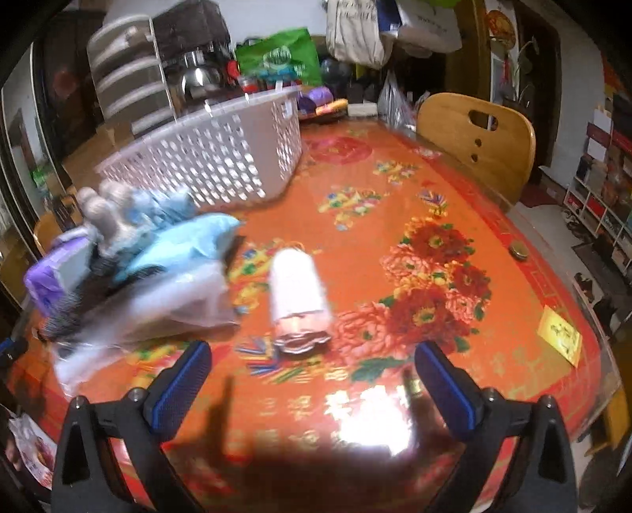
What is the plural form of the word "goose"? Geese
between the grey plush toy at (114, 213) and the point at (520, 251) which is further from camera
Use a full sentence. Of the pair the grey plush toy at (114, 213) and the point at (520, 251), the one farther out is the point at (520, 251).
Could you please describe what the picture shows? The picture shows a cluttered indoor table viewed from between two dark gripper jaws with blue pads, with a basket, bags and assorted small items on it.
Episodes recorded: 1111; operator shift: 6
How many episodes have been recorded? A total of 1111 episodes have been recorded.
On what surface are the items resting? A table with an orange floral covering
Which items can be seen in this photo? A perforated plastic basket, a pile of bagged and soft items, a white cylindrical object, a yellow note, a small round object, a wooden chair and several bags are visible.
